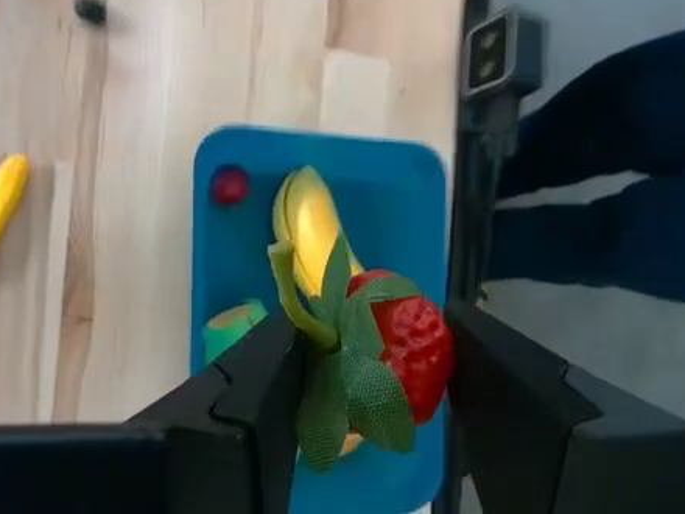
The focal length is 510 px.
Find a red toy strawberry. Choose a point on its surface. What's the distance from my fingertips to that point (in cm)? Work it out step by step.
Where the fingertips would meet: pixel (383, 326), depth ≈ 11.0 cm
Red toy strawberry: pixel (410, 341), depth ≈ 8.7 cm
Ahead = object depth - fingertip depth = 8.7 - 11.0 = -2.3 cm
Right of the fingertips ≈ 0.3 cm
Down from the fingertips ≈ -0.1 cm
Straight-line distance = sqrt(ahead^2 + right^2 + down^2) = sqrt((-2.3)^2 + 0.3^2 + (-0.1)^2) = 2.3 cm
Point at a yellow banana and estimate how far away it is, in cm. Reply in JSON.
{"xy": [309, 226], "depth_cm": 27.2}
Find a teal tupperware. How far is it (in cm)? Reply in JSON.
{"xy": [414, 172], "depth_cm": 27.0}
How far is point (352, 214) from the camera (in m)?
0.310
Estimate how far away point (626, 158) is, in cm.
69.6
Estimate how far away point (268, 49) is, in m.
0.301
